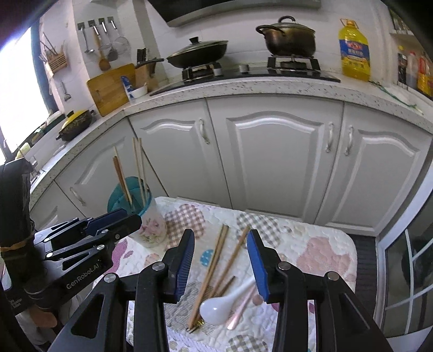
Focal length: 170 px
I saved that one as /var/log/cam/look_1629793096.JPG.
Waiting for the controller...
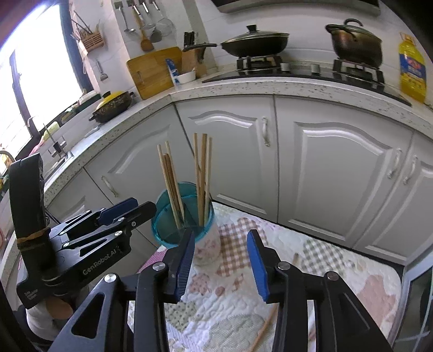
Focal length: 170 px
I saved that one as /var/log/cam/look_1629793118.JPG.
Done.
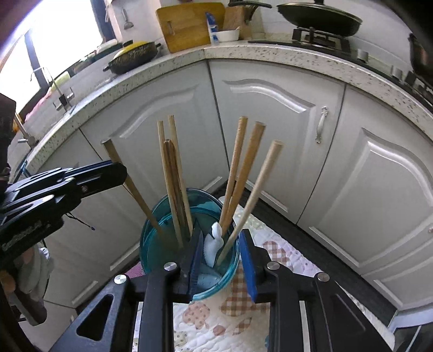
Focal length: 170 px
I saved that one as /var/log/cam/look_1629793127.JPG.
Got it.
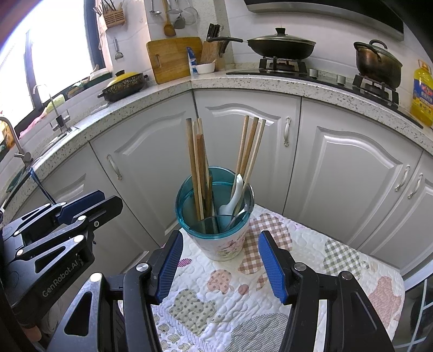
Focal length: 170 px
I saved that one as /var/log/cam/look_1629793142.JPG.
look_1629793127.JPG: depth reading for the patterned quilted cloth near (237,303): 22.6 centimeters.
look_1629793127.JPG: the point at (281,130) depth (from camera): 45.2 centimeters.
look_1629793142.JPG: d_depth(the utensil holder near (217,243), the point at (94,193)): 10.0 centimeters.
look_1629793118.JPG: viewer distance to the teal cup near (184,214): 33.1 centimeters.
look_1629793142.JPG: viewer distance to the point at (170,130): 62.5 centimeters.
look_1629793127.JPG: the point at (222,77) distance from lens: 47.0 centimeters.
